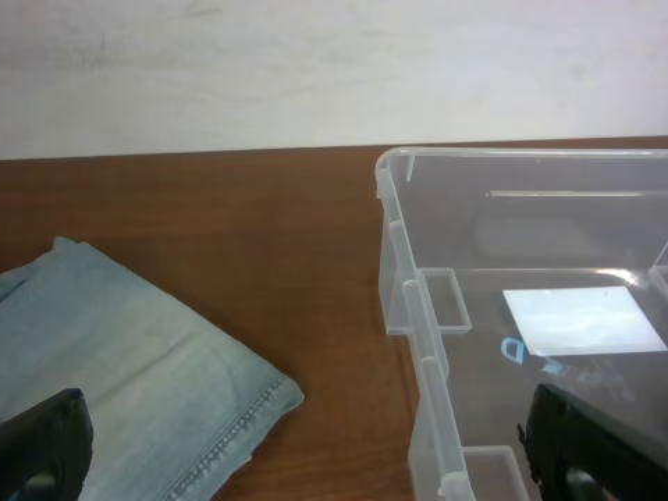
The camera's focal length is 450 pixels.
Q: Where along the depth axis is the surface at <343, 384>, counting from the camera? Roughly is fine.
A: The distance between the lens and the surface at <343, 384> is 367 millimeters.
Q: The surface at <142, 373>: more than 500 millimeters from the lens or not? (yes/no)
A: no
Q: What distance is the surface at <423, 326> from the camera at? Roughly is fine.
A: The depth of the surface at <423, 326> is 251 millimeters.
Q: Identify whichever of the surface at <298, 432> and the surface at <297, 255> lies farther from the camera.
A: Of the surface at <298, 432> and the surface at <297, 255>, the more remote from the camera is the surface at <297, 255>.
Q: Is the surface at <322, 416> farther from the camera than the surface at <508, 226>, or is it the other way around?
A: Ranking the surface at <322, 416> and the surface at <508, 226> by depth, the farther comes out as the surface at <508, 226>.
Q: Report the point-to-point distance between the surface at <322, 416> and the surface at <343, 384>. Roughly is fine.
A: The surface at <322, 416> and the surface at <343, 384> are 32 millimeters apart.
